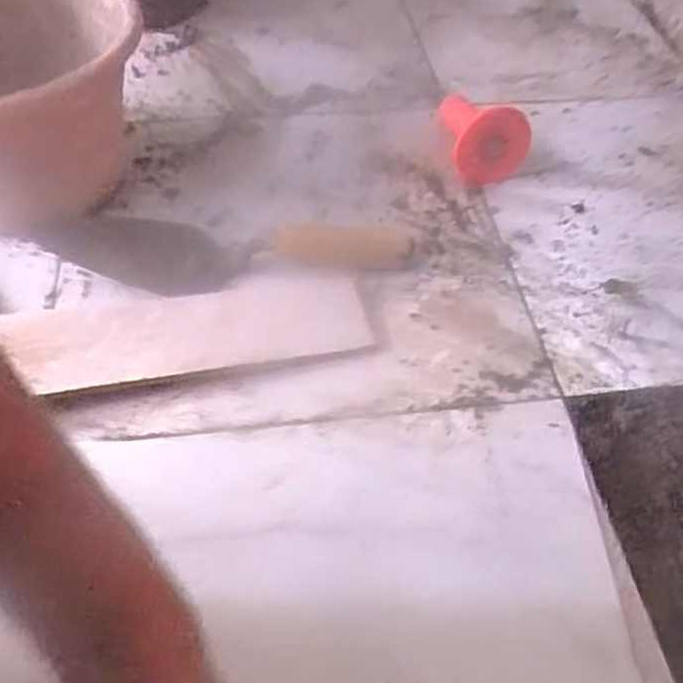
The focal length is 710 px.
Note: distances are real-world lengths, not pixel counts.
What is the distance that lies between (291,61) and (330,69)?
50 millimetres

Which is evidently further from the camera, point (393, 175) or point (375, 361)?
point (393, 175)

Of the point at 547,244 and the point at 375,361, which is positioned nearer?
the point at 375,361

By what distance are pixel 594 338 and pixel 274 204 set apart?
32.1 centimetres

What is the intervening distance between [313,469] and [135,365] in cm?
15.3

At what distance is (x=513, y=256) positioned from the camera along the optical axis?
2.170ft

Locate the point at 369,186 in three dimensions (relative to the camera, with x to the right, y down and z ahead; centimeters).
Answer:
(2.9, -15.7, 72.0)

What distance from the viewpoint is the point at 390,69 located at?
0.88 metres

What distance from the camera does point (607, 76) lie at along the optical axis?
2.891ft

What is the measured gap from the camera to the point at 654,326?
614 mm

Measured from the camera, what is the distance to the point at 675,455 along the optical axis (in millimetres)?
551

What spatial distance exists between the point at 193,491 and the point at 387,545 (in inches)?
5.31

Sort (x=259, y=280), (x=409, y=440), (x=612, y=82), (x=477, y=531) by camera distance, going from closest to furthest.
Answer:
(x=477, y=531), (x=409, y=440), (x=259, y=280), (x=612, y=82)

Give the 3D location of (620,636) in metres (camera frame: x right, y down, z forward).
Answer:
(0.164, 0.173, 0.419)

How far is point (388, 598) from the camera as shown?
44.9 centimetres

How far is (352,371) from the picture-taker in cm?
57.2

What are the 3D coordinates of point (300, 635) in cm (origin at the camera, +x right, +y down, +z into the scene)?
(-2.5, 17.9, 43.6)

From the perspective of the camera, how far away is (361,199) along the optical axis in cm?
70.6

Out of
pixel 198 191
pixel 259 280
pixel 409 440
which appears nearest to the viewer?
pixel 409 440

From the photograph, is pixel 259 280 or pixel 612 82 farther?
pixel 612 82

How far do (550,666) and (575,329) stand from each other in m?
0.29

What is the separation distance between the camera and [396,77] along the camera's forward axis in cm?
86.1

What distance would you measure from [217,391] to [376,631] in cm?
21.1
